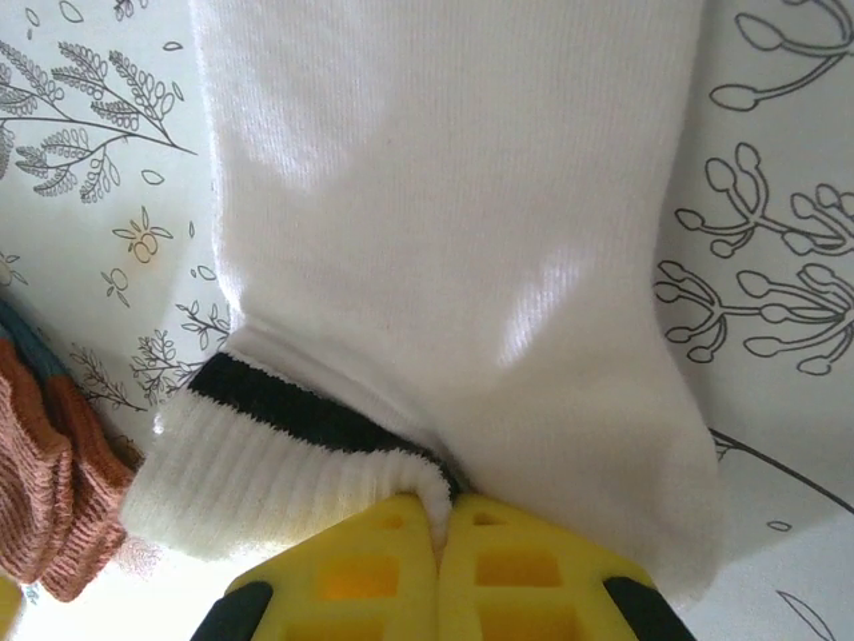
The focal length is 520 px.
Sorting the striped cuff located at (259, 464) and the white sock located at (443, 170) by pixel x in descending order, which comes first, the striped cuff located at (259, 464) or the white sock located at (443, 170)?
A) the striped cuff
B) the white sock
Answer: B
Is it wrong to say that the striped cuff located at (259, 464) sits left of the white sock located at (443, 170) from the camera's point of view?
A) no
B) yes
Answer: A
